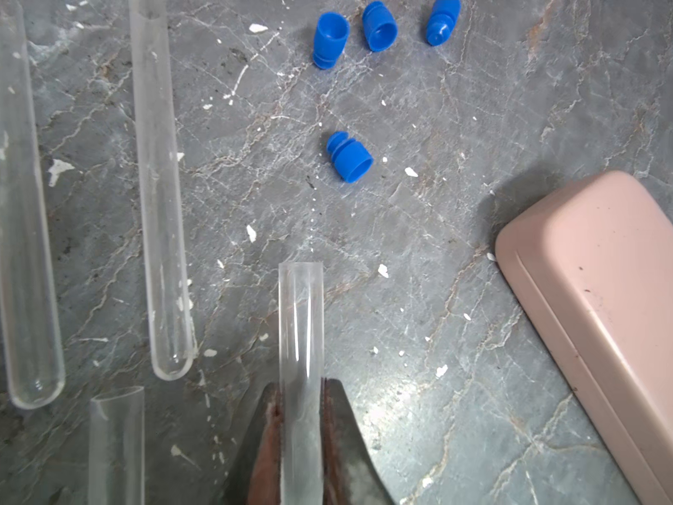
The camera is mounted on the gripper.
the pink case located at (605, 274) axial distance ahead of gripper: 3 cm
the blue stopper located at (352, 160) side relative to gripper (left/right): right
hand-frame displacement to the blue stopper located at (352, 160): 2 cm right, 6 cm up, 6 cm forward
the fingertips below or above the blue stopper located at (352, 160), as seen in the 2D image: below
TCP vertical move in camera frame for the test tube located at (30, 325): up
